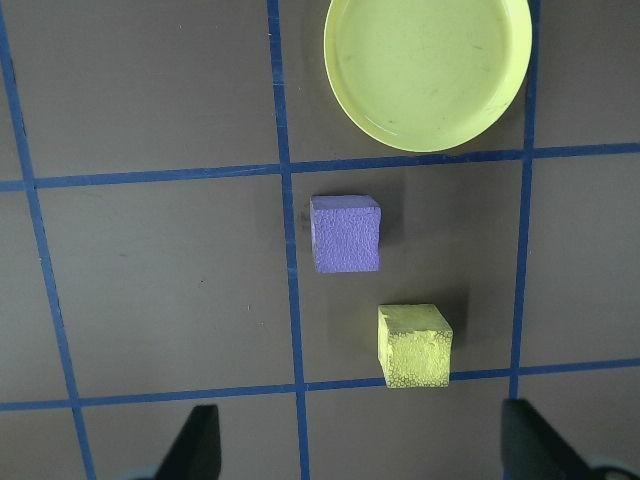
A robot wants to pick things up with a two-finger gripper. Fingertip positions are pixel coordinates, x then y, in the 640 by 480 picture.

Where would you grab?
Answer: [[302, 233], [384, 230]]

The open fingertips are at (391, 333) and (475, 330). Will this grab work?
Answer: No

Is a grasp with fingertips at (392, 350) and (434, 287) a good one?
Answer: No

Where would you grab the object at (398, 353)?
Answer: [[370, 335], [453, 341]]

